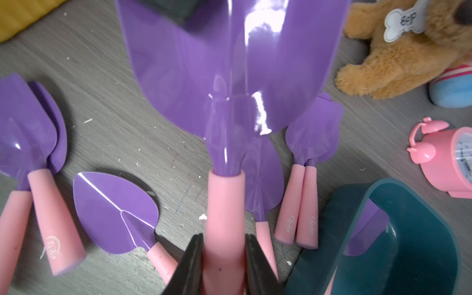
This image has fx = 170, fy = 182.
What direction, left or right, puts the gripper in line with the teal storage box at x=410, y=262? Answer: Right, no doubt.
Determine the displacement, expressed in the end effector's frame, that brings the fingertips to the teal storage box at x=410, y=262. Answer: Shift 274 millimeters right, 165 millimeters down and 90 millimeters forward.
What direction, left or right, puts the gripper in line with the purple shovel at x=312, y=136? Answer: Right, no doubt.
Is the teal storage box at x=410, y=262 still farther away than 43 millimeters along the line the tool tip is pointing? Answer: yes
